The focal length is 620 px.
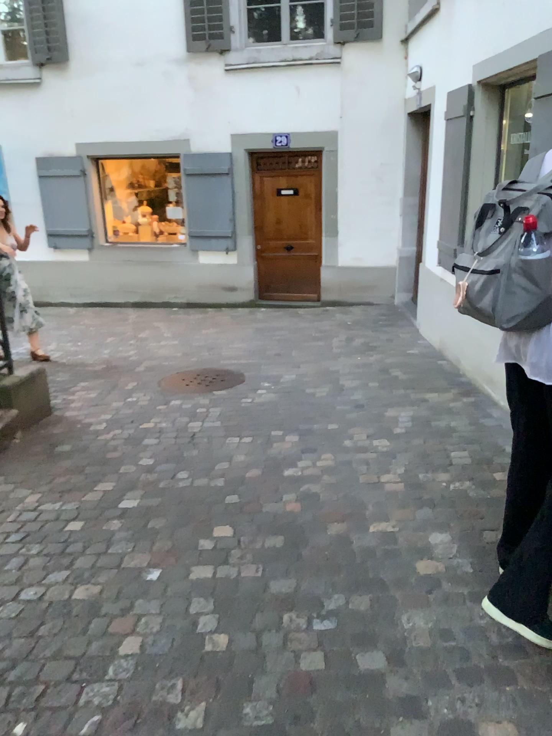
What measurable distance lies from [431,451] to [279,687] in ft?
6.16

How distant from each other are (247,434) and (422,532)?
5.06 ft

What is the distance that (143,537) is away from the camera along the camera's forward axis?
8.87 feet

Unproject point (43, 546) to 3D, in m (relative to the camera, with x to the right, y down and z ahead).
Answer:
(-1.01, 0.82, 2.69)

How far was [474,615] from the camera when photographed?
6.77ft

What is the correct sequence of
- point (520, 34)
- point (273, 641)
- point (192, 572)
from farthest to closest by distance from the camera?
point (520, 34), point (192, 572), point (273, 641)

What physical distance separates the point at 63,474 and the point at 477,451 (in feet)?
7.53

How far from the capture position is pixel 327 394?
15.1 feet

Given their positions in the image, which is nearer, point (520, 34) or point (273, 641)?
point (273, 641)

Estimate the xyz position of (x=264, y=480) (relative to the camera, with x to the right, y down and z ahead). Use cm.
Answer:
(-5, 63, 321)

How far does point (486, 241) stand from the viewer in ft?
5.67

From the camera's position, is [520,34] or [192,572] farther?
[520,34]

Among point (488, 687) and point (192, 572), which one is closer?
point (488, 687)

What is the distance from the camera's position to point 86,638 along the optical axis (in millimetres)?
2076

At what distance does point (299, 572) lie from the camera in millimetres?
2373

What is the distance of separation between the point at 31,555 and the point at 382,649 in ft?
5.07

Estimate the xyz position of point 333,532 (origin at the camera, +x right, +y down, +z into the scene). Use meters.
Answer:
(0.25, 0.74, 2.65)

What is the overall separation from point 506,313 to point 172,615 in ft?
4.94

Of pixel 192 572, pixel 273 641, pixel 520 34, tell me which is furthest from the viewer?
pixel 520 34

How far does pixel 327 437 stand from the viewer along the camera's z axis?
3.76m

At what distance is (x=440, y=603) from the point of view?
213 cm

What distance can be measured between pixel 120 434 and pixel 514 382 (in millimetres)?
2768

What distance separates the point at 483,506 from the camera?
2758 millimetres
